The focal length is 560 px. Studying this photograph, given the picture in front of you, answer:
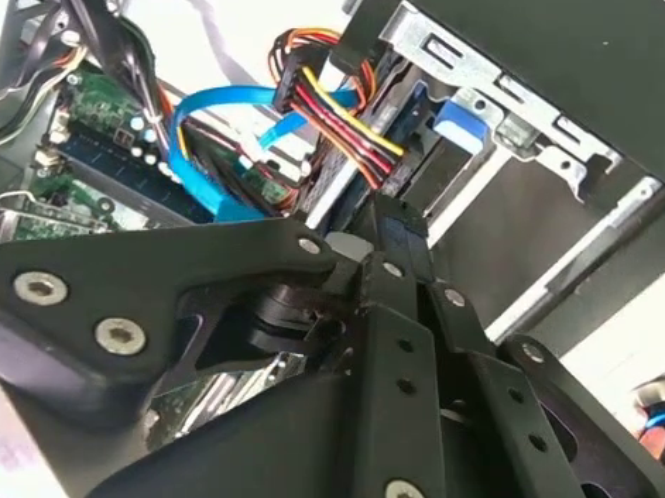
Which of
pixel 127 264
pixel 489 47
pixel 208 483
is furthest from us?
pixel 489 47

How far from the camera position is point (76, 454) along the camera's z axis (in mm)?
70

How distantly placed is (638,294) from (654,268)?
0.011m

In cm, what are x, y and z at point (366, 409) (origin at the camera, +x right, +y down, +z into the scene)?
(0.5, 2.2, 7.6)

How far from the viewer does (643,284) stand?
18.5cm

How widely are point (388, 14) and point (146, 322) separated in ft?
0.371

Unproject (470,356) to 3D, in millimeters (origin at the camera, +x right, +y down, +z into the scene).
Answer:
(26, 20, 105)

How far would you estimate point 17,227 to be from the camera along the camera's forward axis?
1.299ft

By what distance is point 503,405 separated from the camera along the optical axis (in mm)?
91

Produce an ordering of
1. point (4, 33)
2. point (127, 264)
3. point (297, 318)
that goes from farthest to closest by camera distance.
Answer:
point (4, 33) → point (297, 318) → point (127, 264)

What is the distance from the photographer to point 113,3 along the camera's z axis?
265 millimetres

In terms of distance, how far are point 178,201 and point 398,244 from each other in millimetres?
232

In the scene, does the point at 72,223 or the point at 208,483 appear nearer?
the point at 208,483

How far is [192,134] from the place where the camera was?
295 millimetres

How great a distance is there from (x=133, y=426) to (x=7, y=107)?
13.61 inches

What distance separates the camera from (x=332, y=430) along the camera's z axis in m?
0.080

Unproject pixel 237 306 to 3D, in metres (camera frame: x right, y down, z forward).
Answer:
(-0.018, 0.011, 0.110)

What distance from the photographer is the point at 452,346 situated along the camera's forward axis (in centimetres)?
11.2

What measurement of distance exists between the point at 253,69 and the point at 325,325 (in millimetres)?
257

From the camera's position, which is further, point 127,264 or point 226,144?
point 226,144

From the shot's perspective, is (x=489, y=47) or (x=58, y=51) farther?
(x=58, y=51)

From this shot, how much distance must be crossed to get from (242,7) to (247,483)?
303 millimetres

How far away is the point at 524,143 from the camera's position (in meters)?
0.186
